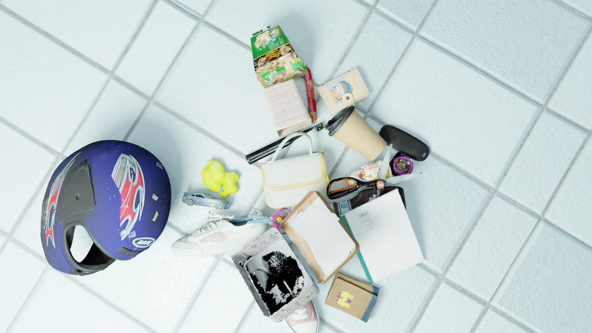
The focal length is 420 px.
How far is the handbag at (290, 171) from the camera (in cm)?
104.6
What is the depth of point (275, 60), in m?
0.994
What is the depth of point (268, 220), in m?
1.024
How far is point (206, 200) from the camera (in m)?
1.042
